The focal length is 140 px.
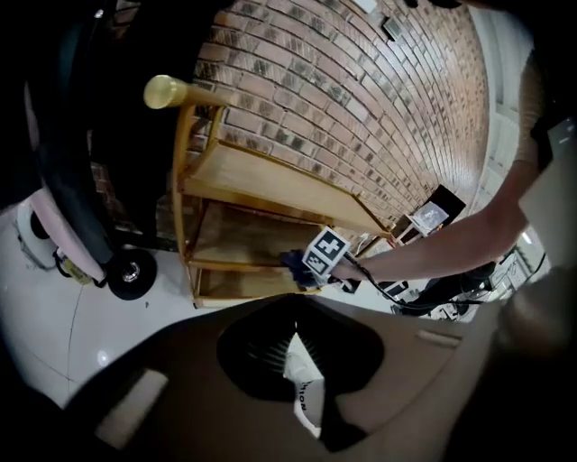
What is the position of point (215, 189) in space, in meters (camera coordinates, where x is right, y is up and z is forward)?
(-0.113, 0.061, 0.183)

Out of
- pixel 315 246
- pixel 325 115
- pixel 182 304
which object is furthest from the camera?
pixel 182 304

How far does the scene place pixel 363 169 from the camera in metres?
0.629

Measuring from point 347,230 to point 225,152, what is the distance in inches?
36.99

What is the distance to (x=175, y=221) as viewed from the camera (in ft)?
0.732

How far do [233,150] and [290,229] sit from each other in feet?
1.269

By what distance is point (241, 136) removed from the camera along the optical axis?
403 mm

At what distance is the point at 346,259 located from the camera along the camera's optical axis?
0.926ft

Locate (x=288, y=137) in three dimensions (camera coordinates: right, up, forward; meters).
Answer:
(-0.010, 0.341, 0.447)

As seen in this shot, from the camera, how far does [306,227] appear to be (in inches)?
26.73

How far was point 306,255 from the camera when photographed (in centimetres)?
29.1

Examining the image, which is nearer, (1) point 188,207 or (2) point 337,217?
(2) point 337,217

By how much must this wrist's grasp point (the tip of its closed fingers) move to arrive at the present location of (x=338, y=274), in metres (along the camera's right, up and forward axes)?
(0.101, -0.049, 0.183)

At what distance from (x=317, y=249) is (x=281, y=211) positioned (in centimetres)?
10.2

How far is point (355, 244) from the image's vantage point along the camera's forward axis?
120.8 cm

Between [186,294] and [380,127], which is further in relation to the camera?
[186,294]

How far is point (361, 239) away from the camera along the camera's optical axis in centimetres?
116.3

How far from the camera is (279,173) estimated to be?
39.1cm

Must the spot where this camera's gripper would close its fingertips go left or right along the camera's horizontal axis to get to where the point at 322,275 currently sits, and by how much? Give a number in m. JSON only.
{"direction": "right", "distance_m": 0.061}

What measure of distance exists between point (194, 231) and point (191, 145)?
0.306 m

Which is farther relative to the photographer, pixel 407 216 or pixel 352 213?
pixel 407 216

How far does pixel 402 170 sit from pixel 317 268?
907mm

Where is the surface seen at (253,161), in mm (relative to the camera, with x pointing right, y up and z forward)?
(-109, 204, 371)

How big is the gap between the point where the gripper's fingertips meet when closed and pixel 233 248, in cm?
33.4

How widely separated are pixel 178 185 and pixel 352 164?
0.683m

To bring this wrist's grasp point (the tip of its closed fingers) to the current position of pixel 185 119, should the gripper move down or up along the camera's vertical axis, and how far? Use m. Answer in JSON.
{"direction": "up", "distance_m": 0.196}

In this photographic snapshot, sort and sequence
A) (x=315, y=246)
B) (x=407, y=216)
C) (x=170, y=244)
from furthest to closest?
(x=407, y=216) → (x=170, y=244) → (x=315, y=246)
